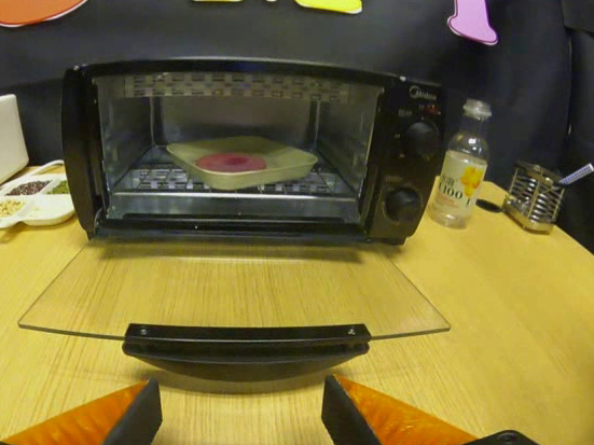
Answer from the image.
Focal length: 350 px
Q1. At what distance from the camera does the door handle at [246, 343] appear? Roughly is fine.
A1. It's about 0.16 m away.

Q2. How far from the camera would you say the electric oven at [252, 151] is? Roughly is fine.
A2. Roughly 0.39 m from the viewpoint.

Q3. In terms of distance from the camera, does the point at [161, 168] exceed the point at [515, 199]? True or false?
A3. False

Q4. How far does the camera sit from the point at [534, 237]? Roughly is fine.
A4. Estimated at 0.44 m.

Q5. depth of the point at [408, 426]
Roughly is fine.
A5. About 0.09 m from the camera.

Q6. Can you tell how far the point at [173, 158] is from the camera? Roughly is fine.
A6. 0.36 m from the camera.

